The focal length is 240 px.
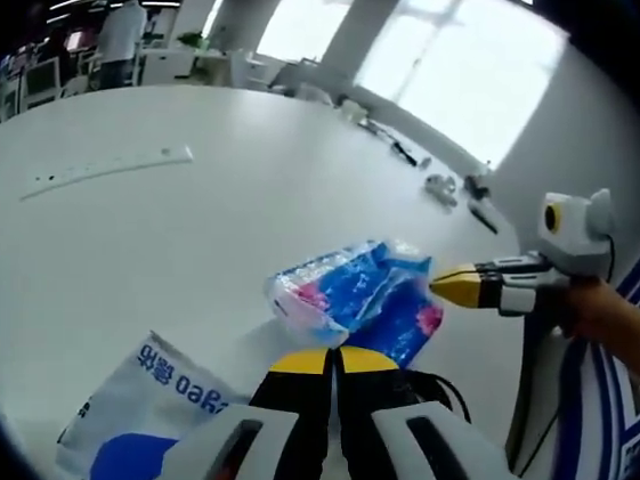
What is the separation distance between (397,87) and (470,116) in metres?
0.79

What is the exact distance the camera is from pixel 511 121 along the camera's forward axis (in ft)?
4.55

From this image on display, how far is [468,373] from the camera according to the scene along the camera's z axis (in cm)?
21.8

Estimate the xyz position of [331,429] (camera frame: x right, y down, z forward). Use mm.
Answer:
(7, 137, 136)

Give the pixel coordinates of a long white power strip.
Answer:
(108, 167)

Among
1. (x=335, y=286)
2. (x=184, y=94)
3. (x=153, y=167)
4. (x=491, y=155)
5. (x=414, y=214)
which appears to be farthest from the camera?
(x=491, y=155)

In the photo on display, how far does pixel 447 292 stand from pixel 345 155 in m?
0.48

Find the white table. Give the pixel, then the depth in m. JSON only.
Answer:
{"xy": [223, 214], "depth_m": 0.258}

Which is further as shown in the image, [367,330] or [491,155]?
[491,155]

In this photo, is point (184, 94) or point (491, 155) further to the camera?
point (491, 155)

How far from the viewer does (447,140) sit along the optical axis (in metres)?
1.83

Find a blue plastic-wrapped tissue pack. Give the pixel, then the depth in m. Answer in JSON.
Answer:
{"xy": [354, 294], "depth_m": 0.164}

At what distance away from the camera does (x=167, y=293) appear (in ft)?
0.54

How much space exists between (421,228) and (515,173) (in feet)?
6.18

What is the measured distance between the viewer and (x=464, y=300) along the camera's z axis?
0.18 m

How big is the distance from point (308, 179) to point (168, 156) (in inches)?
9.27

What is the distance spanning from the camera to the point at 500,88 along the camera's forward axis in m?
1.34

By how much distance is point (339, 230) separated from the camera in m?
0.33

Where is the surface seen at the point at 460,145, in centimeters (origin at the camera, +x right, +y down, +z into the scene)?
(124.6, -85.2, 178.1)

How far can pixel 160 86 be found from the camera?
0.56 meters
